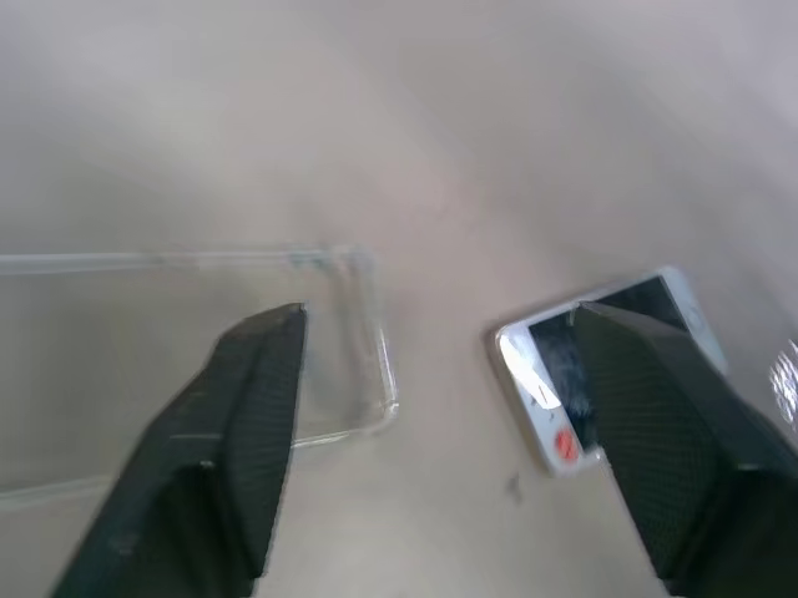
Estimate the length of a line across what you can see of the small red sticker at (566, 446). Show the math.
Actual size ~ 1.1 cm
Edge pixels: (566, 429), (566, 461)
Size in pixels = 461 - 429 = 32 px
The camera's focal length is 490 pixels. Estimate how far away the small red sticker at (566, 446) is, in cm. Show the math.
Distance from the camera = focal length * actual size / size in pixels = 490 * 1.1 / 32 = 16.8 cm
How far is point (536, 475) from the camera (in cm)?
17.3
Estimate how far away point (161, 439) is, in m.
0.062
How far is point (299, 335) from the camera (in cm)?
9.9
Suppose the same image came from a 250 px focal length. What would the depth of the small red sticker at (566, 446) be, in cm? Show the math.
Distance from the camera = focal length * actual size / size in pixels = 250 * 1.1 / 32 = 8.6 cm
